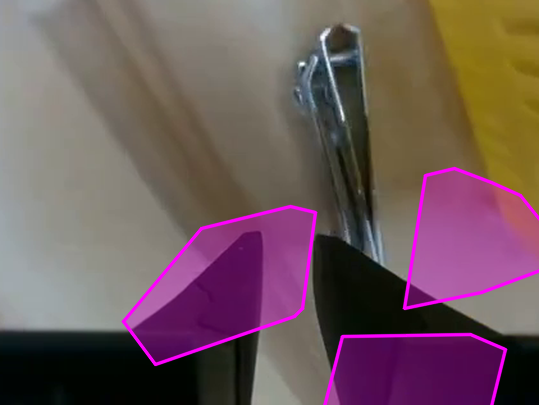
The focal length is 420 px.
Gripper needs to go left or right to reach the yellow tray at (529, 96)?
right
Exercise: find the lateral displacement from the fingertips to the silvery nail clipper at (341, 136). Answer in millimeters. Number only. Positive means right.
+13
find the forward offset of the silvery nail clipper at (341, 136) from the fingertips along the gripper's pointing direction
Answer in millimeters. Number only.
6
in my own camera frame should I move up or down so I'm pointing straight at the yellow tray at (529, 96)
up
